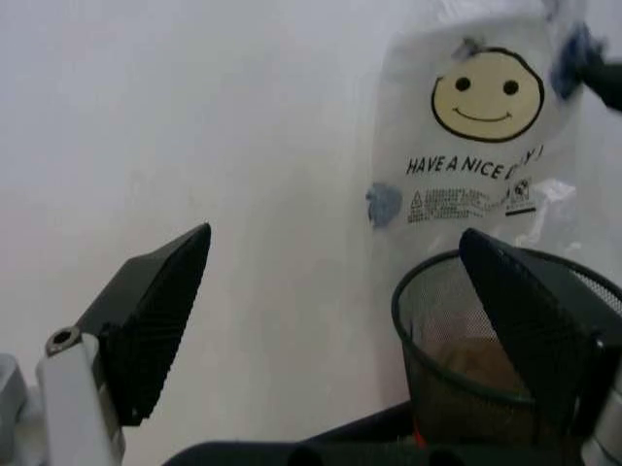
**Question:** How far is the point at (582,204) from where the picture was taken?
**Answer:** Roughly 51.3 centimetres.

**Question:** How far is the point at (124,62) from where the picture was taken?
**Answer:** Roughly 35.1 centimetres.

**Question:** How far is the point at (398,362) from where the picture was taken?
**Answer:** Roughly 52.5 centimetres.

**Question:** How far is the point at (35,30) from where the picture was taken?
**Answer:** Roughly 32.9 centimetres.

**Question:** How far is the point at (528,275) from where the picture was taken?
**Answer:** Roughly 8.9 centimetres.

